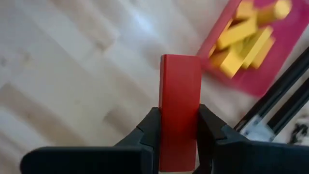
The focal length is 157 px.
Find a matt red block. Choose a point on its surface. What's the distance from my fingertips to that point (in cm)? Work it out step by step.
Where the fingertips would meet: pixel (171, 114), depth ≈ 10.9 cm
Matt red block: pixel (179, 111), depth ≈ 9.3 cm
Ahead = object depth − fingertip depth = 9.3 − 10.9 = -1.6 cm
Right of the fingertips ≈ 0.3 cm
Down from the fingertips ≈ -0.4 cm
Distance = √(ahead² + right² + down²) = √((-1.6)² + 0.3² + (-0.4)²) = 1.7 cm
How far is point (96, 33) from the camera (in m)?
0.27
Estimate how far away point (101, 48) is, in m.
0.27
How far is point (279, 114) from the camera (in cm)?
34.5
